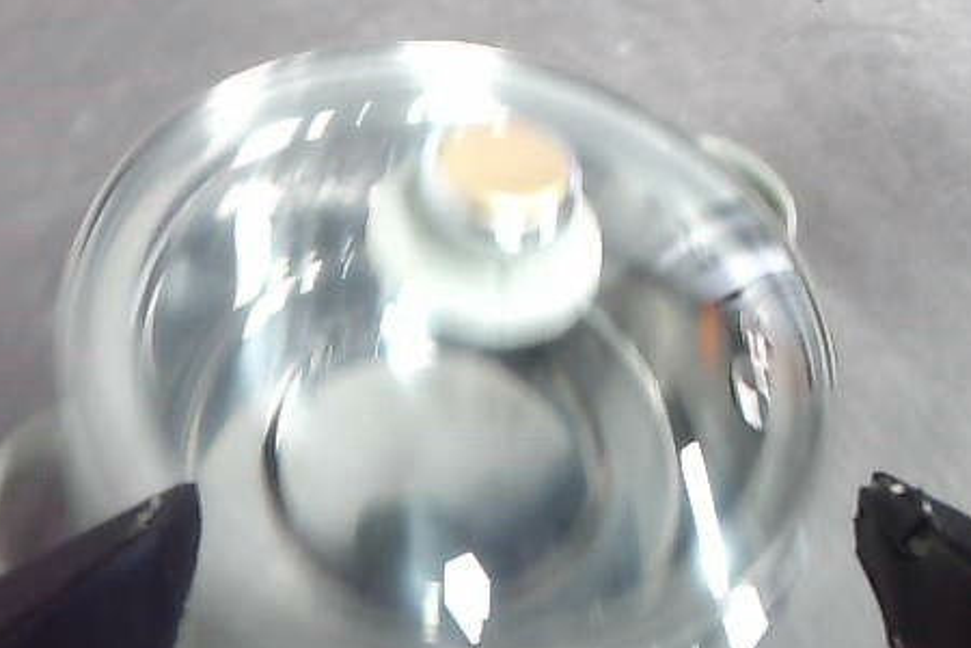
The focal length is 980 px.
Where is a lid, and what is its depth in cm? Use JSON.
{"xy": [510, 441], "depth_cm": 43.7}
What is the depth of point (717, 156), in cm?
40.1
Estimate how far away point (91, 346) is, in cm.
27.8
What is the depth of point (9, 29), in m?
0.556
